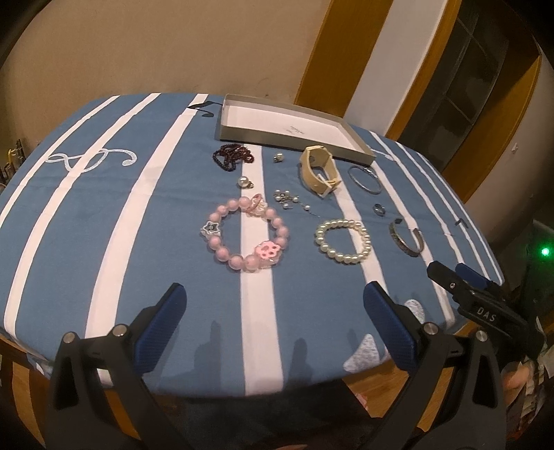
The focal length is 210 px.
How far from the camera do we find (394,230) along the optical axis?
10.87 inches

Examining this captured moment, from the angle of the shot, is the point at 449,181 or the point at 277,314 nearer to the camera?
the point at 277,314

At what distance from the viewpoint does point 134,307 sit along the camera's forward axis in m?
0.132

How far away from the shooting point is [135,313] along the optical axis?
130mm

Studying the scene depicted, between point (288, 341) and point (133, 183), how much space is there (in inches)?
9.39

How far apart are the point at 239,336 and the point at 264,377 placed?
0.038m

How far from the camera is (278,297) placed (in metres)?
0.176

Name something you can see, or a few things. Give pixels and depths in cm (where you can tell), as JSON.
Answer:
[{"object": "shallow grey box", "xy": [291, 128], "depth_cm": 40.9}, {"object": "cream watch", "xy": [319, 170]}, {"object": "pink bead bracelet", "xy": [246, 238]}, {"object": "small ring", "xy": [379, 209]}, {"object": "thin bangle", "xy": [364, 178]}, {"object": "metal cuff", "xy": [405, 238], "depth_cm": 28.2}]

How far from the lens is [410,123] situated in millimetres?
906

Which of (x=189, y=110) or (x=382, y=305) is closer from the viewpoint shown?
(x=382, y=305)

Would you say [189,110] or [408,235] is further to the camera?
[189,110]

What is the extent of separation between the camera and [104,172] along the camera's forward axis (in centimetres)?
20.7

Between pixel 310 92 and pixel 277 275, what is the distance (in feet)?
1.807

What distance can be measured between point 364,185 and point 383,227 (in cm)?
9.7

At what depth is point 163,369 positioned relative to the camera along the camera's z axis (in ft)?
0.365

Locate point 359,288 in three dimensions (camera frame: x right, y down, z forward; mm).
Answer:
(87, 65, 203)

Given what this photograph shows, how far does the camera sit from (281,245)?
0.204m

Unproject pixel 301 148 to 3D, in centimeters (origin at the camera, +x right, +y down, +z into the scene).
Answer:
(4.3, -13.2, 34.3)
